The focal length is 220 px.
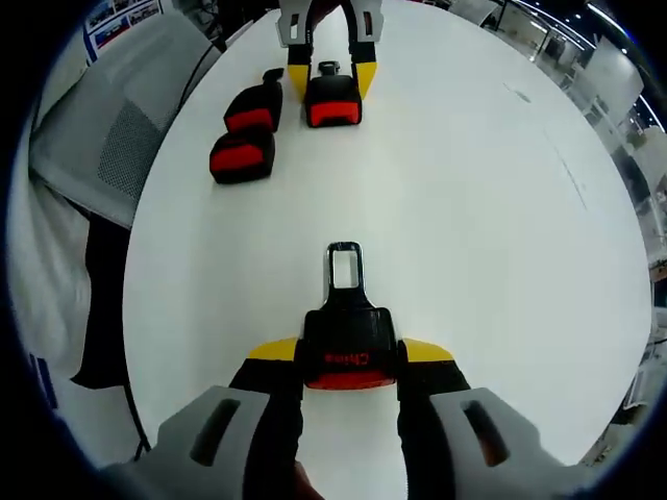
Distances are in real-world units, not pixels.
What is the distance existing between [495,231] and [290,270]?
0.573 ft

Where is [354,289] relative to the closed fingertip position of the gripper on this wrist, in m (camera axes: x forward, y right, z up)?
(0.009, 0.006, 0.038)

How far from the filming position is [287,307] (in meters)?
0.137

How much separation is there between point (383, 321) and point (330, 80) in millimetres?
218

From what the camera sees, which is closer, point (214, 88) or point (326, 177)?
point (326, 177)

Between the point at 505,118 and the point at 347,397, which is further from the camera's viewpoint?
the point at 505,118

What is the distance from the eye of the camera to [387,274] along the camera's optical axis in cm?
14.6

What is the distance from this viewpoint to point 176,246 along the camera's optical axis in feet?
0.491

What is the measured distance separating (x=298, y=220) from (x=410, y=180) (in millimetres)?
98

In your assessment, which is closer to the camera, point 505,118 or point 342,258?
point 342,258

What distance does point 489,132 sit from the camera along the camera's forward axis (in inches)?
8.28

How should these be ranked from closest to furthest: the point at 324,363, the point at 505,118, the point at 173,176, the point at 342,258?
the point at 324,363 → the point at 342,258 → the point at 173,176 → the point at 505,118

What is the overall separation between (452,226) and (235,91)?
1.067ft

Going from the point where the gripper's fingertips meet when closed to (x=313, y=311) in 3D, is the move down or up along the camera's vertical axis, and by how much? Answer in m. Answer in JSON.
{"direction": "up", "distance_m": 0.026}

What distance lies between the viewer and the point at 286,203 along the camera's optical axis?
0.537 feet

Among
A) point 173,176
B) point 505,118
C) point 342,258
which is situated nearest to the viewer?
point 342,258

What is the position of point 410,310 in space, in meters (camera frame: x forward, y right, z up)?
(0.137, 0.047, -0.040)

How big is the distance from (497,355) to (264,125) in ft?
0.910

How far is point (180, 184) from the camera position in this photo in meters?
0.172

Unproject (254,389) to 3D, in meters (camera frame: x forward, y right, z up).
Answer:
(0.064, -0.030, -0.050)

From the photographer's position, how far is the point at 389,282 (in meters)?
0.144

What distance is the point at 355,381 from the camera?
0.336 ft

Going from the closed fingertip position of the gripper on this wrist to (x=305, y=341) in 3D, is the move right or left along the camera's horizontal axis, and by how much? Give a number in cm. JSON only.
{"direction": "left", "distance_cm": 2.2}

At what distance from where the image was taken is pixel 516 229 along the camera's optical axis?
0.162 m

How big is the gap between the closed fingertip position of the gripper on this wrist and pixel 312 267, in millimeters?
59

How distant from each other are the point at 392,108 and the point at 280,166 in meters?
0.147

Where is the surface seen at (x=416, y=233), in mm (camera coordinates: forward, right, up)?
(157, 58, 12)
